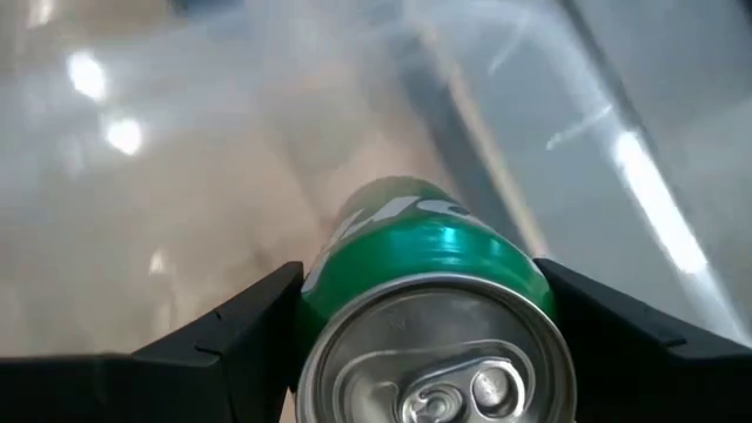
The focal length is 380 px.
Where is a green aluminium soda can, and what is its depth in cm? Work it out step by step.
Pixel: (431, 344)
Opposite edges: (301, 300), (552, 300)
Apparent size = 552 - 301 = 251 px
Physical size ≈ 5.3 cm
Distance = focal length * physical size / apparent size = 380 * 5.3 / 251 = 8.0 cm
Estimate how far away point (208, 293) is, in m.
0.211
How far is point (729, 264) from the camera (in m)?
0.336
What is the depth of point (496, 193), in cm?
27.5
